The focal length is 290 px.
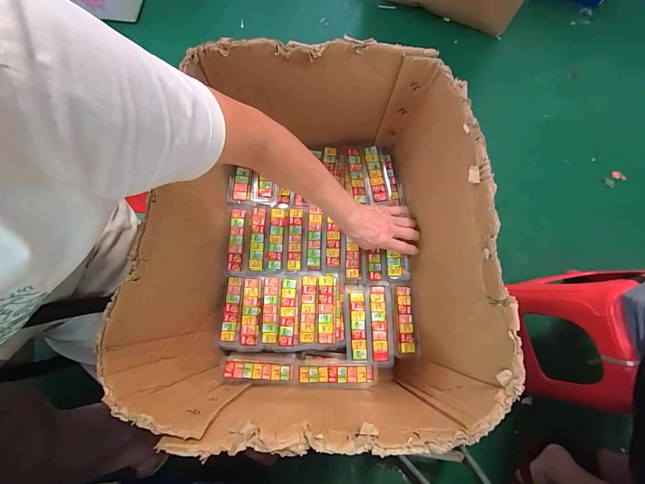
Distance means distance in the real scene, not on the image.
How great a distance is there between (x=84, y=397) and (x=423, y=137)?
868 millimetres

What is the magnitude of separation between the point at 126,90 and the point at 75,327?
1.249 ft

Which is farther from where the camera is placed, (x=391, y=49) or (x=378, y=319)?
(x=378, y=319)

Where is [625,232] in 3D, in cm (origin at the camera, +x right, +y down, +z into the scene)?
(118.2, -3.9, 112.7)

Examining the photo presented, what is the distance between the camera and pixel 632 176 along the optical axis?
106.5 cm

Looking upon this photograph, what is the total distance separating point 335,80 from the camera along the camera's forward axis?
0.45 metres

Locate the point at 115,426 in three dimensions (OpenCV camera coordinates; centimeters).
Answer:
(-44.0, 39.3, 61.4)

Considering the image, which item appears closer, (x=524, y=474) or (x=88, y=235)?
(x=88, y=235)

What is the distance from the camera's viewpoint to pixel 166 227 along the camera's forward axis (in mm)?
380

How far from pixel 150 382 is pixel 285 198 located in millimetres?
388

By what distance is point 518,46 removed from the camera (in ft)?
3.91

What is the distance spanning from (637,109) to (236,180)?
4.769 ft

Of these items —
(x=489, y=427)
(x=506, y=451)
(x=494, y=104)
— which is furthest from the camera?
(x=494, y=104)

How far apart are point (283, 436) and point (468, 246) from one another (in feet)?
1.12

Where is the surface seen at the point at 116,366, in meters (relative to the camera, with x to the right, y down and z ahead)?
(-0.235, 0.142, 0.329)

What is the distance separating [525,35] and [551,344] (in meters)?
1.22

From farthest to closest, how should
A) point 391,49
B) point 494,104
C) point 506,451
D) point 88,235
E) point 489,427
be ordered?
1. point 494,104
2. point 506,451
3. point 391,49
4. point 489,427
5. point 88,235

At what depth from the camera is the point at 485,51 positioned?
120.0 centimetres

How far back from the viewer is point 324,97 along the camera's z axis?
48.4cm

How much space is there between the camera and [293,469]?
0.79 m

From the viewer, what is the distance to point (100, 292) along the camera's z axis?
1.316ft

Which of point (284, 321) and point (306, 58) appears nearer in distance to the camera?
point (306, 58)

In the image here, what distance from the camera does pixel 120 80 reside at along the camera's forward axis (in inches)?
7.18
